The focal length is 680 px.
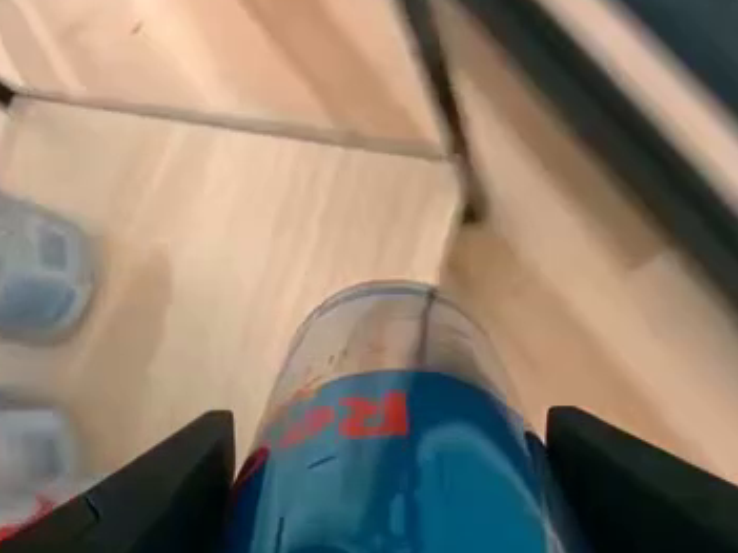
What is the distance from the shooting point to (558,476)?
4.00 inches

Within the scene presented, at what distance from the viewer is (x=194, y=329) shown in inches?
9.54

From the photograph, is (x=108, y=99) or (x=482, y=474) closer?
(x=482, y=474)

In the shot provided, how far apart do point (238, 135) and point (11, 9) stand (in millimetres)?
197

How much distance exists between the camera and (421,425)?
8.4 cm

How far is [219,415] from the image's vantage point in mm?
103

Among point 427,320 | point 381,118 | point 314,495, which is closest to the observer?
point 314,495

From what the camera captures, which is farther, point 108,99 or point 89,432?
point 108,99

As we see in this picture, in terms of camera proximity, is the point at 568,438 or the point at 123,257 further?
the point at 123,257

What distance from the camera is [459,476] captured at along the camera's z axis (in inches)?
2.99

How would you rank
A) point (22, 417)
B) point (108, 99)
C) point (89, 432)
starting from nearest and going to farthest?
point (22, 417) → point (89, 432) → point (108, 99)

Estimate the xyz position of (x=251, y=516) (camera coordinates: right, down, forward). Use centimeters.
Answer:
(-1.4, 2.8, 7.7)

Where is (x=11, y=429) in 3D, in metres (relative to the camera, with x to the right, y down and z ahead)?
(-0.121, 0.052, 0.220)

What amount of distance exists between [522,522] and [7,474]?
19.5 cm

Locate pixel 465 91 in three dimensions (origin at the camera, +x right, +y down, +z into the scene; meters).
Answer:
(0.038, -0.073, 0.277)

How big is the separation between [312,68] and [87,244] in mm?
121

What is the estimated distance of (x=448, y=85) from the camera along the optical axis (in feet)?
0.917

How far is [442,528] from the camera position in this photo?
2.70 inches

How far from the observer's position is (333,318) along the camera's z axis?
0.414 ft

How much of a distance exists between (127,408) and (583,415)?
0.188 metres

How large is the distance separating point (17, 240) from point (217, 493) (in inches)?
6.59

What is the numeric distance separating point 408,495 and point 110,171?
0.755ft

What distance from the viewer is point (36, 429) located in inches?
9.10
